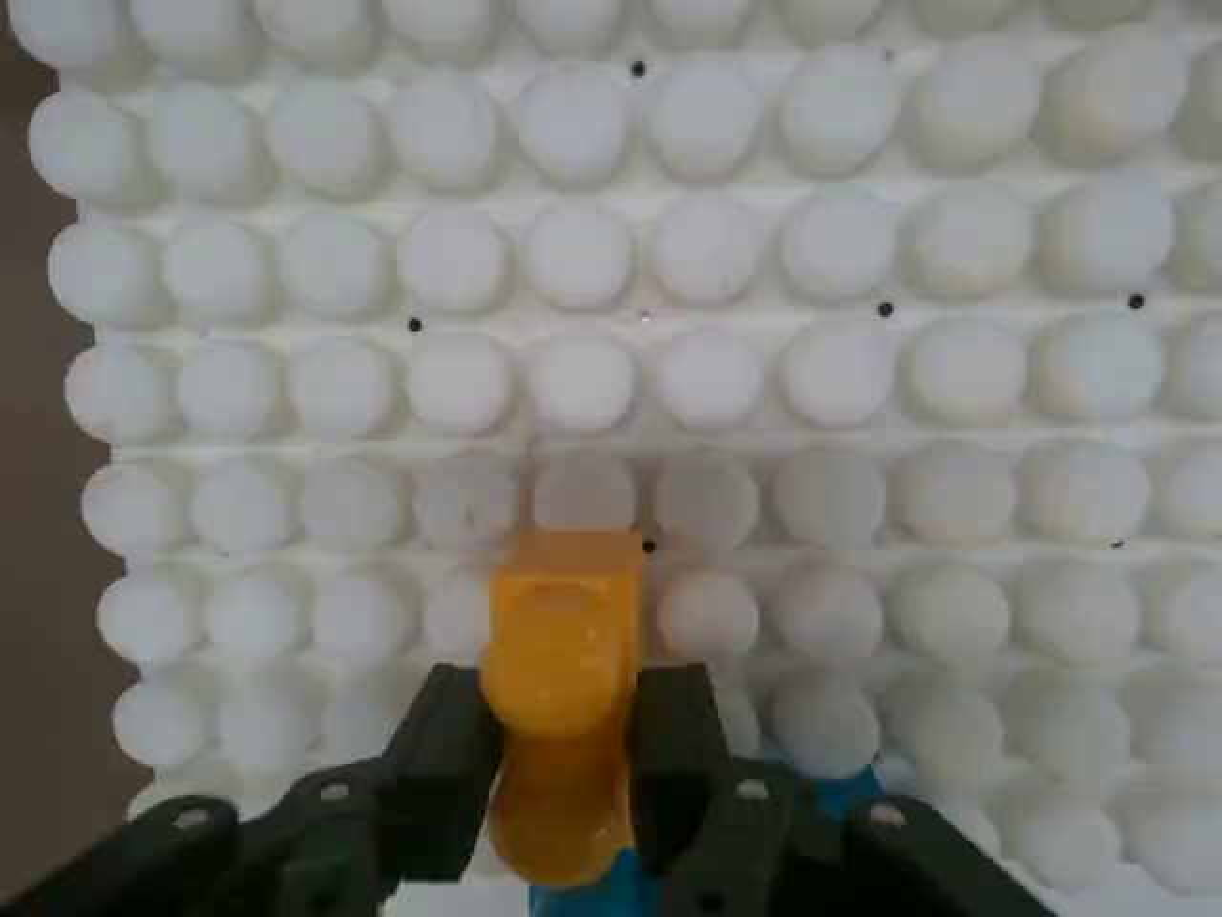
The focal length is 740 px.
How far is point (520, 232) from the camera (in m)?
0.19
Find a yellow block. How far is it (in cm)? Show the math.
Position in the image: (558, 717)
Edges: (489, 708), (631, 708)
Size in pixels = 631 - 489 = 142 px
Actual size ≈ 2.5 cm
Depth = focal length × actual size / size in pixels = 740 × 2.5 / 142 = 13.0 cm
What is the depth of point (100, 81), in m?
0.19
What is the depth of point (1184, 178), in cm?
17.7
